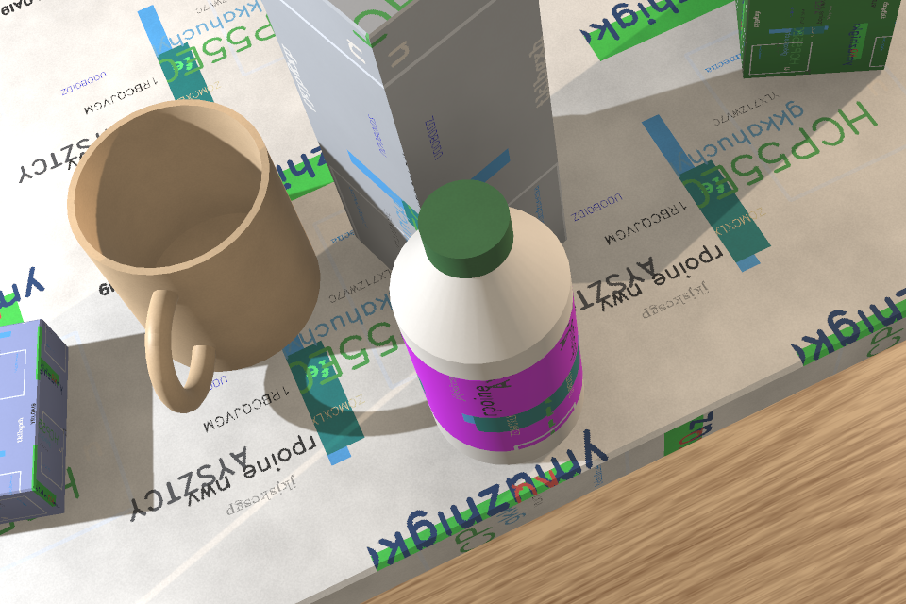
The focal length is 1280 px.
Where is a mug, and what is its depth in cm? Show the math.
Position in the image: (180, 212)
Edges: (130, 113), (258, 361)
Apparent span = √((258 − 130)² + (361 − 113)²) = 279 px
Real span ≈ 11.7 cm
Distance = focal length × real span / apparent span = 1280 × 11.7 / 279 = 53.7 cm
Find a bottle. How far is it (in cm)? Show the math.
Position in the image: (490, 325)
Edges: (401, 333), (575, 310)
Apparent span = √((575 − 401)² + (333 − 310)²) = 176 px
Real span ≈ 6.2 cm
Distance = focal length × real span / apparent span = 1280 × 6.2 / 176 = 45.1 cm
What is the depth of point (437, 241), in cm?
41.1
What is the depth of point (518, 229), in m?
0.43
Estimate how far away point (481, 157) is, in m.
0.47
